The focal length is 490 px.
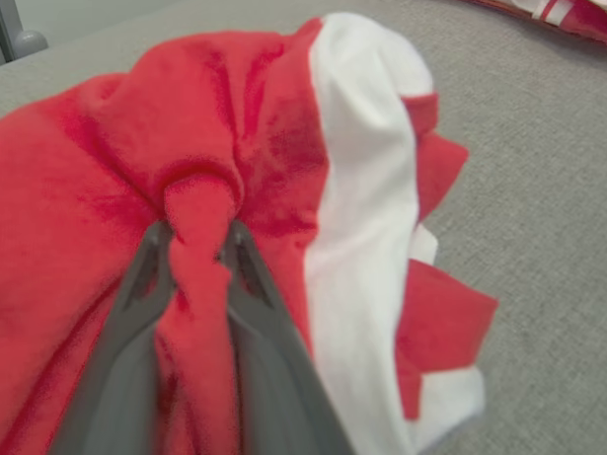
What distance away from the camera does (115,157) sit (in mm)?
92

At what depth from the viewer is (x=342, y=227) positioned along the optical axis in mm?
95

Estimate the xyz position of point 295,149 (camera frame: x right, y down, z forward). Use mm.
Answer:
(-2, -15, 94)

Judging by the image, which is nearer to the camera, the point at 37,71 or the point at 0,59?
the point at 37,71

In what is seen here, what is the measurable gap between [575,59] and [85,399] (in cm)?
32.0

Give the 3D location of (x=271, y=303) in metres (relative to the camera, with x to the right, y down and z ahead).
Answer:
(-0.005, 0.012, 0.077)

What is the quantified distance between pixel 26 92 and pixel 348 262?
22.2cm

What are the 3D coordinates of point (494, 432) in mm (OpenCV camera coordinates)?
(53, 58, 149)

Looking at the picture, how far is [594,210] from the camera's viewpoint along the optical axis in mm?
215

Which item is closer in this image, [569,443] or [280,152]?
[280,152]

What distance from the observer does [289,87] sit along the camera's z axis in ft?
0.307

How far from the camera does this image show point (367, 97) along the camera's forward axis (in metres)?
0.094

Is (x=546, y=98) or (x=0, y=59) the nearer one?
(x=546, y=98)

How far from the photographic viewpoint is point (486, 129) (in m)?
0.238

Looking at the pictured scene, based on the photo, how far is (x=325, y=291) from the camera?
3.41 inches

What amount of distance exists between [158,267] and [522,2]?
0.313 m

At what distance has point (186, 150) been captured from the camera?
0.090m

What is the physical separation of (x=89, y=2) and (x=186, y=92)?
0.556 meters

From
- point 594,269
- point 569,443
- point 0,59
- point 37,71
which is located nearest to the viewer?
point 569,443

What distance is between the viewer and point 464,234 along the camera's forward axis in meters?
0.194

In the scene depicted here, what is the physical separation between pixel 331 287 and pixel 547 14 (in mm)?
285

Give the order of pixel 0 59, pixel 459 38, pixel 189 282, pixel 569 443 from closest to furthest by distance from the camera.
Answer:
pixel 189 282 → pixel 569 443 → pixel 459 38 → pixel 0 59
